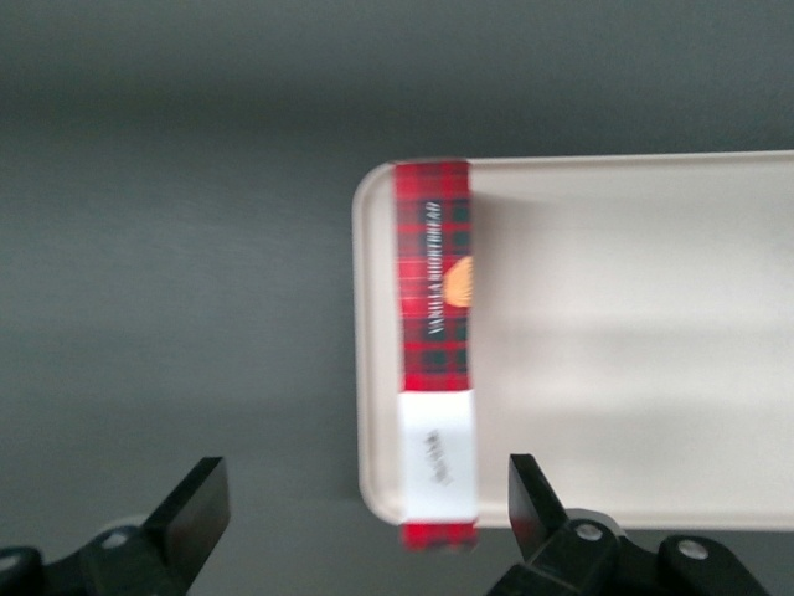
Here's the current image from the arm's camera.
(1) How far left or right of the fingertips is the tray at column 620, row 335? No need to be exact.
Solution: Right 17 cm.
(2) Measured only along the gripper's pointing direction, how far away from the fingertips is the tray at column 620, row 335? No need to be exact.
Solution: Around 18 cm.
